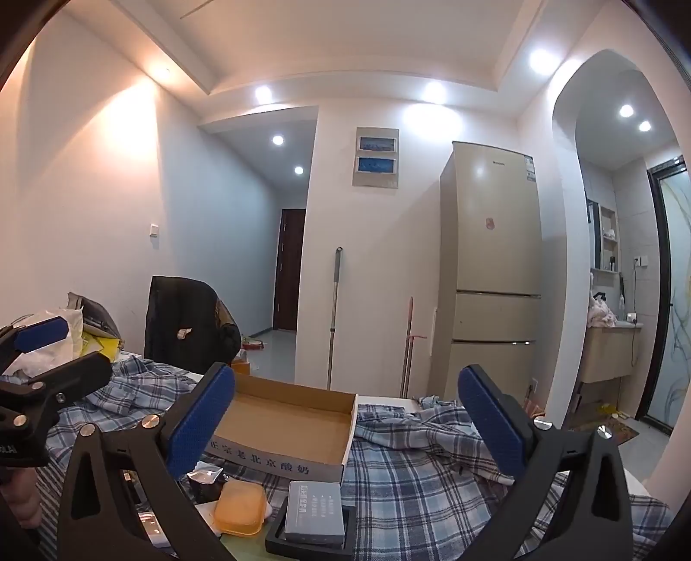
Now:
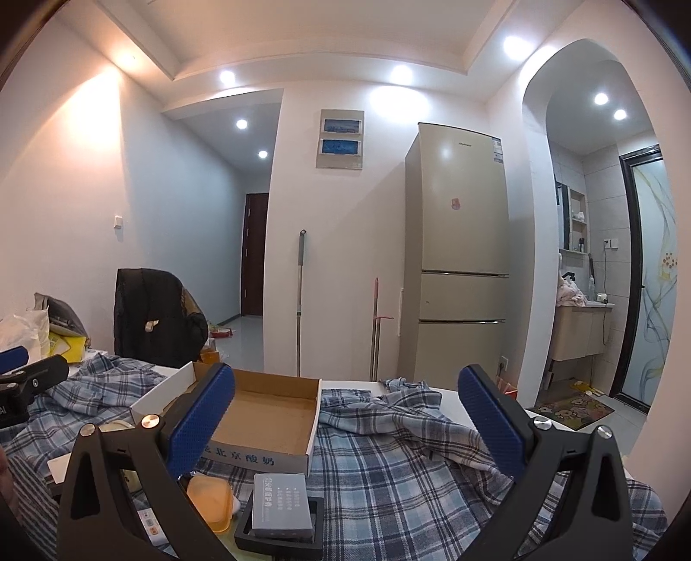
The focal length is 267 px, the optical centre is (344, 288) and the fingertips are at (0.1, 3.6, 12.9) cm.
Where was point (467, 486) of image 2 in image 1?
[493, 501]
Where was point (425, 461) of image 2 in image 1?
[455, 476]
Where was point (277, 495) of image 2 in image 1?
[312, 503]
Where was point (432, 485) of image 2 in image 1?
[460, 499]
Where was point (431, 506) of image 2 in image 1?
[458, 519]
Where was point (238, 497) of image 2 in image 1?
[271, 503]
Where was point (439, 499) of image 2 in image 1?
[466, 513]
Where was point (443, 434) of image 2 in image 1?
[474, 450]
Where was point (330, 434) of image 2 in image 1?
[363, 447]
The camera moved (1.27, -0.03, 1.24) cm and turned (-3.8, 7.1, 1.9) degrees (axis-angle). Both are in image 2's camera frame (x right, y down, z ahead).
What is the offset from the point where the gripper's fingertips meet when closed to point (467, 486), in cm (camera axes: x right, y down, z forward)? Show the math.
Same point in image 1: (493, 501)
Lens distortion: too large to triangulate
Depth by eye ≈ 20.5 cm
Right of the camera ≈ 13.3 cm
Down from the camera ≈ 21.5 cm
From the fingertips = (right, down, depth) − fingertips = (13.3, 21.5, 20.5) − (0.1, 3.6, 12.9) = (13.2, 17.9, 7.6) cm
Between the fingers? no
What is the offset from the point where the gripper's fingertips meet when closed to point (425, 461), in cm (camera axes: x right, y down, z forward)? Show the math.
Same point in image 1: (455, 476)
Lens distortion: too large to triangulate
Depth by eye ≈ 25.9 cm
Right of the camera ≈ 9.8 cm
Down from the camera ≈ 20.9 cm
From the fingertips = (right, down, depth) − fingertips = (9.8, 20.9, 25.9) − (0.1, 3.6, 12.9) = (9.7, 17.3, 13.0) cm
Between the fingers? no
